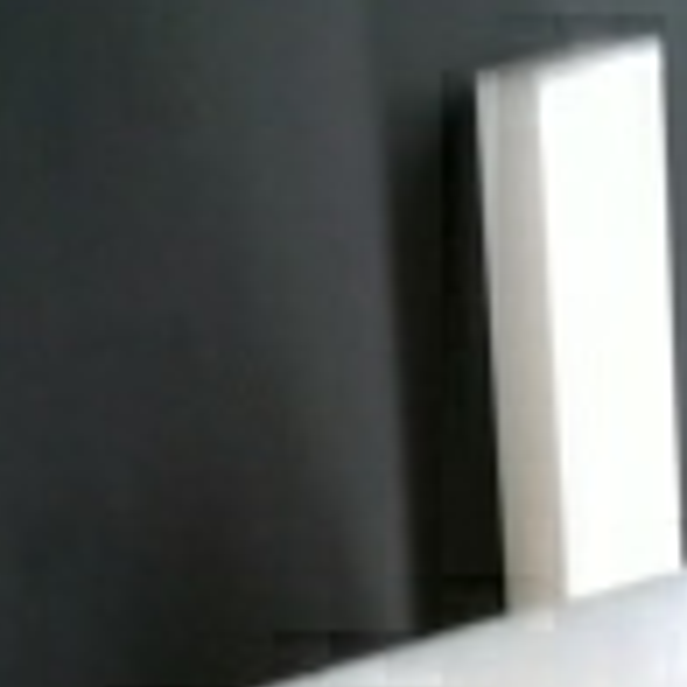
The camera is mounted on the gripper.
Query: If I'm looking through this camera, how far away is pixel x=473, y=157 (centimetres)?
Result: 20.6
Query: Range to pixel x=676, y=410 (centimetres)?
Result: 21.9
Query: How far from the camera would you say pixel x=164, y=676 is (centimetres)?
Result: 20.1
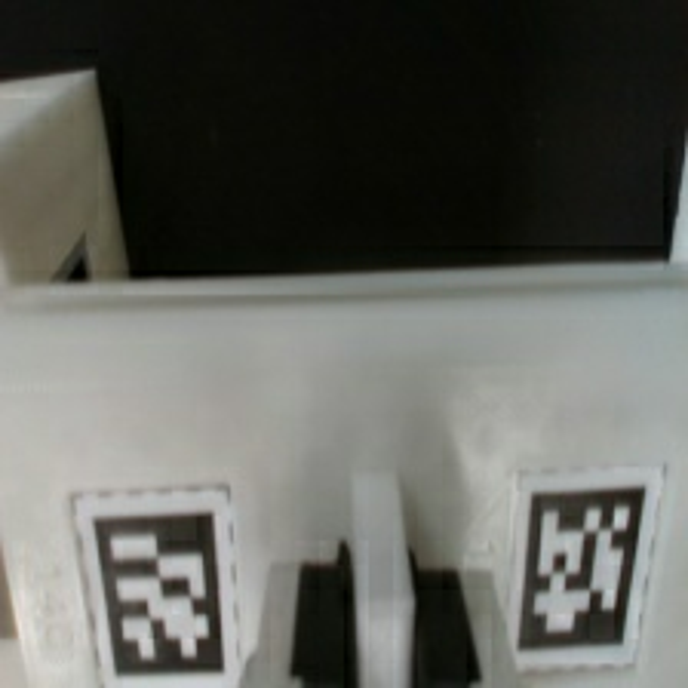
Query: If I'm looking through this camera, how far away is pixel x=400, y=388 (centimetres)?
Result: 10.2
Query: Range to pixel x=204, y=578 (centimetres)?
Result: 11.1
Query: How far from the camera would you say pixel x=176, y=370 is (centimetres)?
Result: 10.0
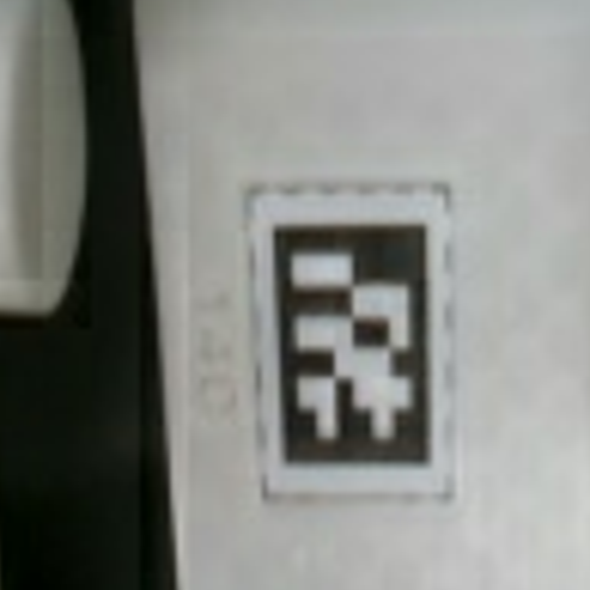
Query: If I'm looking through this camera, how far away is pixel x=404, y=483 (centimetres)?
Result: 13.2
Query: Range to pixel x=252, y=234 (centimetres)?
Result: 12.7
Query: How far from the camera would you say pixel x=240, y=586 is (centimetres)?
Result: 13.9
